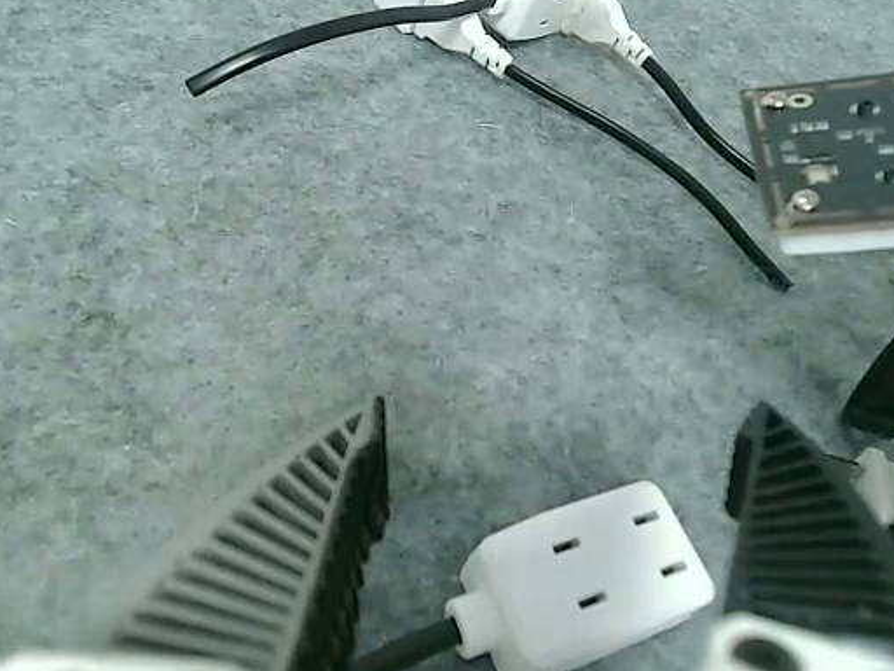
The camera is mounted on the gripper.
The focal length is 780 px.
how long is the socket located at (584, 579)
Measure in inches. 2.2 inches.
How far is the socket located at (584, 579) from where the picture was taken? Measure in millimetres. 167 millimetres, roughly.
